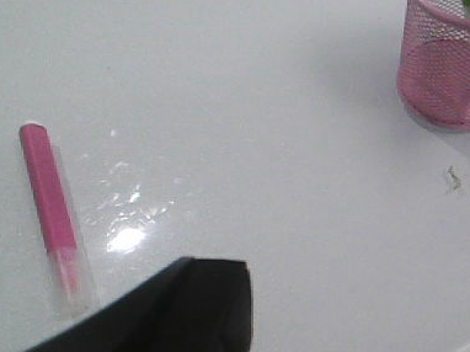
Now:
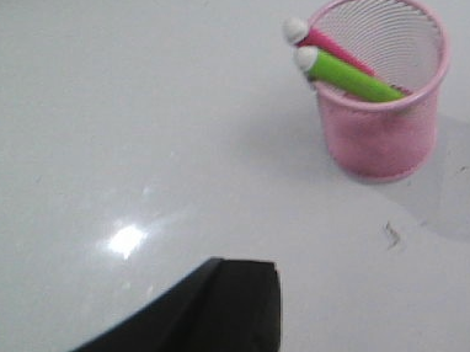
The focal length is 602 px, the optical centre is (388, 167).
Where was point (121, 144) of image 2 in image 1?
[191, 53]
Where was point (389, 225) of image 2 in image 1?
[451, 170]
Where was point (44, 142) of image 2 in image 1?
[116, 38]
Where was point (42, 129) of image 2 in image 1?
[116, 27]
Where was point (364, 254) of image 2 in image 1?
[422, 193]
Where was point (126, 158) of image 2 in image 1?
[194, 65]
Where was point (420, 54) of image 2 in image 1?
out of view
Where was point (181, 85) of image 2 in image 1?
[259, 11]
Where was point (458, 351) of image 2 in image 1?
out of view
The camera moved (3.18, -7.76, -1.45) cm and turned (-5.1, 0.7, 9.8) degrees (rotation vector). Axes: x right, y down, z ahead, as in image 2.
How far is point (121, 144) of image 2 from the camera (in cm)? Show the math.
Match in image 1: (191, 53)
Lens distortion: small
Corrected for the turn = (191, 53) rotated by (5.1, -0.7, -9.8) degrees = (158, 33)
Disparity in y = 33 − 144 = -111 px
Pixels from centre = 33 − 167 = -134 px
Depth = (focal length × move down − pixels from centre × move ahead) / disparity = (602 × (-7.76) − (-134) × (-1.45)) / (-111) = (-4671.52 − 194.3) / (-111) = -4865.82 / (-111) = 43.8 cm
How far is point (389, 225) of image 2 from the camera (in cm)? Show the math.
Match in image 1: (451, 170)
Lens distortion: small
Corrected for the turn = (451, 170) rotated by (5.1, -0.7, -9.8) degrees = (439, 106)
Disparity in y = 106 − 225 = -119 px
Pixels from centre = 106 − 167 = -61 px
Depth = (focal length × move down − pixels from centre × move ahead) / disparity = (602 × (-7.76) − (-61) × (-1.45)) / (-119) = (-4671.52 − 88.45) / (-119) = -4759.97 / (-119) = 40.0 cm
